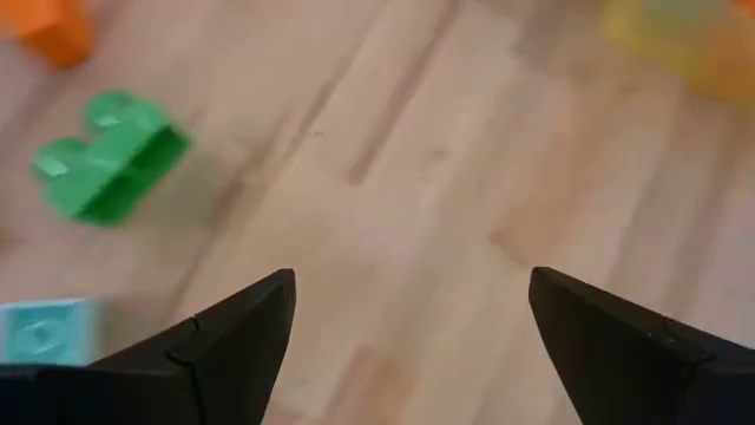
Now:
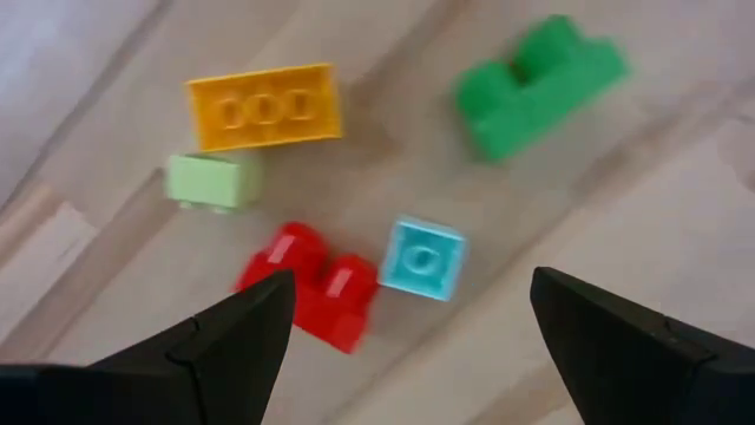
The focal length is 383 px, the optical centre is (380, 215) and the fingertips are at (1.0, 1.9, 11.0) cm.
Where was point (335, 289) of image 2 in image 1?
out of view
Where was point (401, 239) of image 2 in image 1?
[7, 324]
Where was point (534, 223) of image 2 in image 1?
[181, 263]
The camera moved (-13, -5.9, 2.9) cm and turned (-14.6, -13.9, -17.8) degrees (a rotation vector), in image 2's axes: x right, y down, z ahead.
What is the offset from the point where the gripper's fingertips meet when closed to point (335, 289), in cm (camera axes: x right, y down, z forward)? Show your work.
In image 1: out of view, so can't triangulate
Depth ≈ 18.0 cm
Right of the camera = (x - centre x) × depth / focal length = (335 - 380) × 18.0 / 383 = -2.1 cm
Down from the camera = (y - centre y) × depth / focal length = (289 - 215) × 18.0 / 383 = 3.5 cm
Offset = (right, down, depth) - fingertips = (-2.1, 3.5, 18.0) - (1.0, 1.9, 11.0) = (-3.1, 1.6, 7.0) cm
Is that point where the fingertips would close? no
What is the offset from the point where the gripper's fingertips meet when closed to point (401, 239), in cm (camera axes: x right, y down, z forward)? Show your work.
In image 1: (7, 324)
Lens distortion: small
With the camera's turn undone = (7, 324) rotated by (14.6, 13.9, 17.8) degrees = (157, 130)
Shift in x = 157 - 401 = -244 px
Pixels from centre = 157 - 380 = -223 px
Depth = (focal length × move right - pixels from centre × move ahead) / shift = (383 × (-13) - (-223) × 2.9) / (-244) = (-4979 - (-646.7)) / (-244) = -4332.3 / (-244) = 17.8 cm
Right of the camera = (x - centre x) × depth / focal length = (401 - 380) × 17.8 / 383 = 1.0 cm
Down from the camera = (y - centre y) × depth / focal length = (239 - 215) × 17.8 / 383 = 1.1 cm
Offset = (right, down, depth) - fingertips = (1.0, 1.1, 17.8) - (1.0, 1.9, 11.0) = (0.0, -0.8, 6.8) cm
Is that point where the fingertips would close? no
